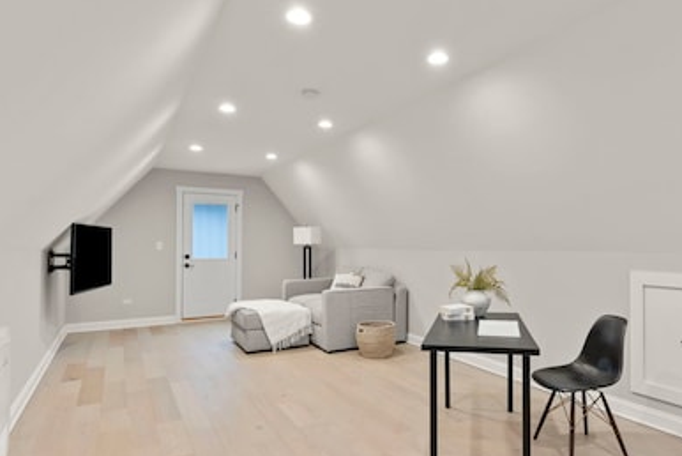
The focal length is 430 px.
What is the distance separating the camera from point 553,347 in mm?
3265

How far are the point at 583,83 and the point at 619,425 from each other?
7.10 ft

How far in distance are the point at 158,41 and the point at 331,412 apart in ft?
7.98

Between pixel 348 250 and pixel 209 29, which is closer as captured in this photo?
pixel 209 29

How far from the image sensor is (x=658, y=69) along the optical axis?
1.93 m

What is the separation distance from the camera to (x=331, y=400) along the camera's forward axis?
10.6ft

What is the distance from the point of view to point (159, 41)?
2101 mm

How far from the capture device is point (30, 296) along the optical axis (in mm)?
3909

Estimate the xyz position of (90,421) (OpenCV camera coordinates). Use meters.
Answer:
(-1.63, 1.30, 3.03)

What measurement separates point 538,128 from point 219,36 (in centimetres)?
205

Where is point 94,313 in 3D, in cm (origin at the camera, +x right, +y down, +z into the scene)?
(-328, 120, 627)

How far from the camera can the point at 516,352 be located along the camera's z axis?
6.22 ft

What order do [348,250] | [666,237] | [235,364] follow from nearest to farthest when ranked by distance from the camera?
[666,237] < [235,364] < [348,250]

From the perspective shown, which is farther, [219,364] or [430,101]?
[219,364]

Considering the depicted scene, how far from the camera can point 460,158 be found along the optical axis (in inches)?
133

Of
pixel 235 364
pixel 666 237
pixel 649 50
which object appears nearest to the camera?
pixel 649 50

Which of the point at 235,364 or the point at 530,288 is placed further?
the point at 235,364

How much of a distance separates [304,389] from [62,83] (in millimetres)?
2669

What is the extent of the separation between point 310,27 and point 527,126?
147 cm

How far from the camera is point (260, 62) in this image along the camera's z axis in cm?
302

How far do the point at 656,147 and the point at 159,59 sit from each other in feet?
8.68

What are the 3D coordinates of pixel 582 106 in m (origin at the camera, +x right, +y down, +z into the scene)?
(1.40, -0.69, 2.33)

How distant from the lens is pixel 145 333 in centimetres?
598
